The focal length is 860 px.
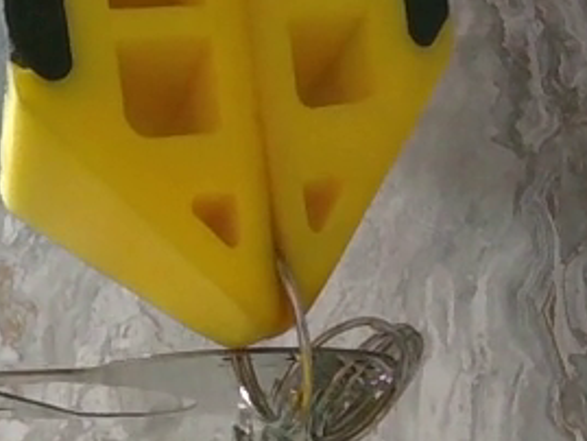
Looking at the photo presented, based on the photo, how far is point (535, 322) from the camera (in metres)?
0.400

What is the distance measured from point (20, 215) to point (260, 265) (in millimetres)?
32

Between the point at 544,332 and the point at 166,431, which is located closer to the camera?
the point at 166,431

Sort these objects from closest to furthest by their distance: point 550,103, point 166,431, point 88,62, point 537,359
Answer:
point 88,62
point 166,431
point 537,359
point 550,103

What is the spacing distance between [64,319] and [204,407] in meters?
0.074

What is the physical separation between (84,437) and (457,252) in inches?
7.46

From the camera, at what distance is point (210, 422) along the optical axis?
368 mm

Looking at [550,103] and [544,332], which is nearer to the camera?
[544,332]

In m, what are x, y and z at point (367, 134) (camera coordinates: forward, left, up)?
(0.096, -0.008, 0.010)

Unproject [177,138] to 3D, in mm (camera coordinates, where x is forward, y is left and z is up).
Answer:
(87, 12, 8)

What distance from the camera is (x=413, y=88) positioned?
0.321ft

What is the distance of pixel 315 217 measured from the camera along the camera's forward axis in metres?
0.095

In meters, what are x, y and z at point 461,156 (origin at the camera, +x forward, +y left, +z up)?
(0.425, -0.081, 0.032)

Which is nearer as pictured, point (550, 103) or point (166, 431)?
point (166, 431)

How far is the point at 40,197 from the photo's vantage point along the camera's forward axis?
0.095 meters

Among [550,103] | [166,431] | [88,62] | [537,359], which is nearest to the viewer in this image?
[88,62]

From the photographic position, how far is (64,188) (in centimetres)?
9.0

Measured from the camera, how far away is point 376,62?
9.6 centimetres

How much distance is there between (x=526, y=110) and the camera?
1.436ft

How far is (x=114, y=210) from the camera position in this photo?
88 mm

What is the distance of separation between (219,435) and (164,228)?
294mm
